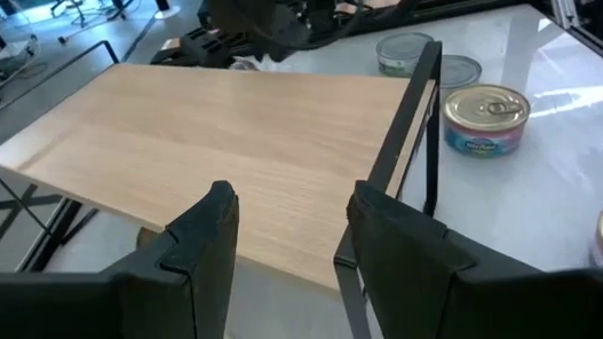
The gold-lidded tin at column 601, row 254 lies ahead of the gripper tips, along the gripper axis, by 14.2cm.
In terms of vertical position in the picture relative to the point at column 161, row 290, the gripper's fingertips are further up.
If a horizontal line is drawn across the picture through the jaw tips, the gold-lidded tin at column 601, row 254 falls below it.
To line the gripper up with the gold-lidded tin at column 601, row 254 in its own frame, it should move 25.7cm to the right and 12.9cm down.
